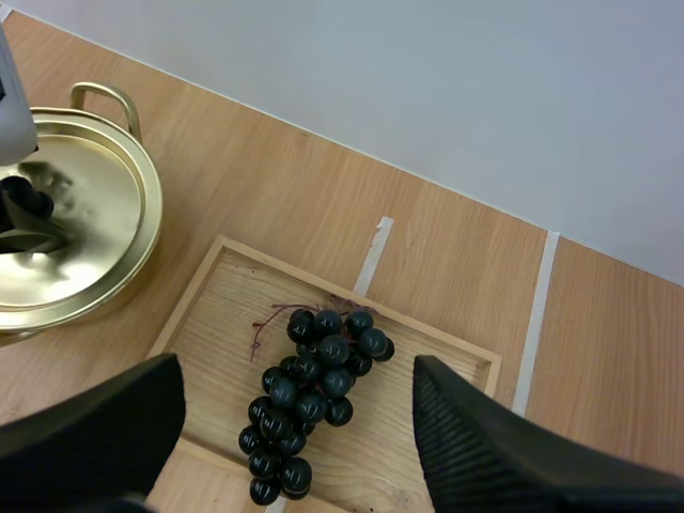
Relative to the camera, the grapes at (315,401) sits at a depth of 27 centimetres.
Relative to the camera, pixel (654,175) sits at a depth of 31 centimetres.
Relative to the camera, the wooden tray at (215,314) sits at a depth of 34 centimetres.
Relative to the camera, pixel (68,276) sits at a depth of 28 centimetres.
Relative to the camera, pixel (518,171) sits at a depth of 37 centimetres.
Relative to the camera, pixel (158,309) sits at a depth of 34 centimetres.
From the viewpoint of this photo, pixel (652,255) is 40 centimetres away.
